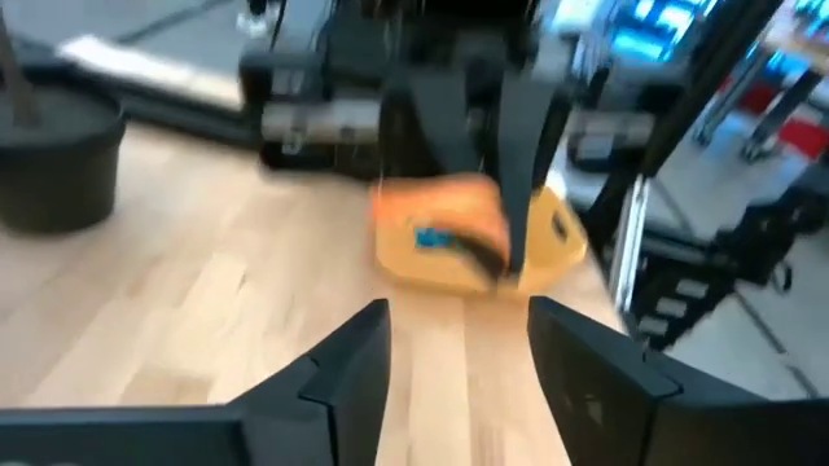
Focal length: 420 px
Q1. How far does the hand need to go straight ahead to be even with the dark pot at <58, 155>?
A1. 8in

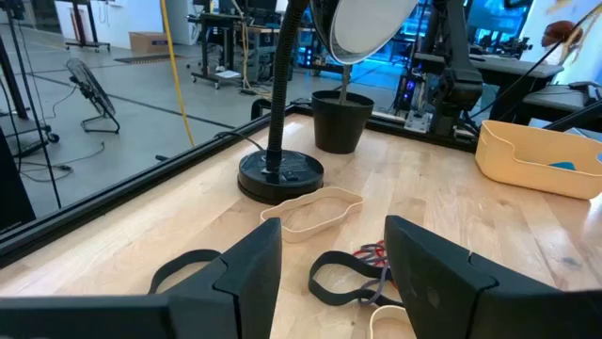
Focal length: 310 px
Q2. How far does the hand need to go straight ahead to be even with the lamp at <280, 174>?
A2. 12in

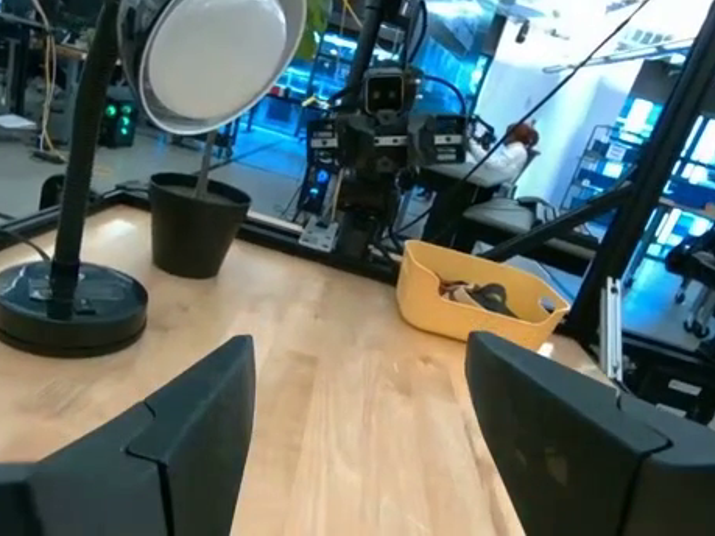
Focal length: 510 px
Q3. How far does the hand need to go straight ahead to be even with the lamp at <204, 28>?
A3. 9in

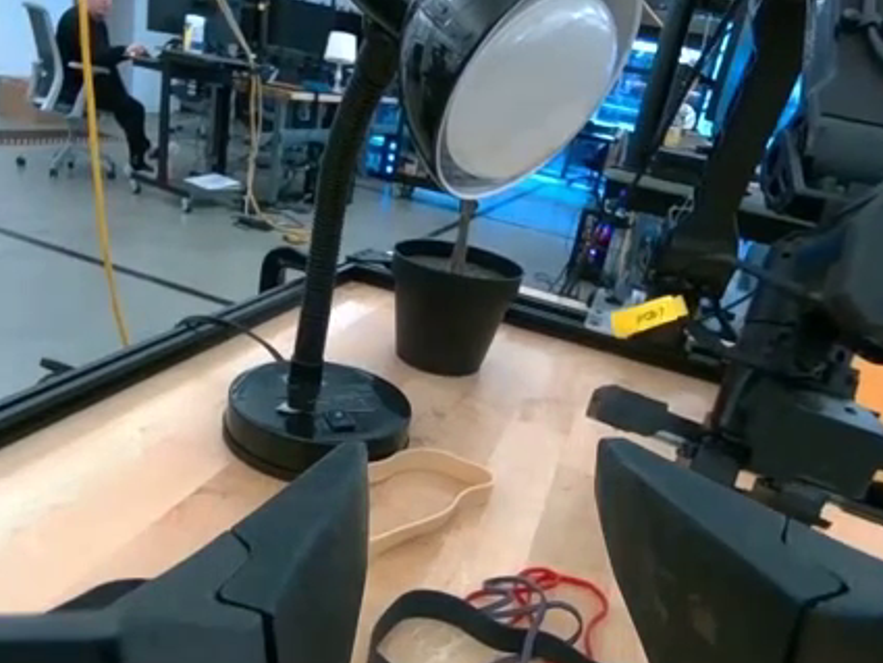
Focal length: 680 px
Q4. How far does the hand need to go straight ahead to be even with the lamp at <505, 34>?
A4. 8in

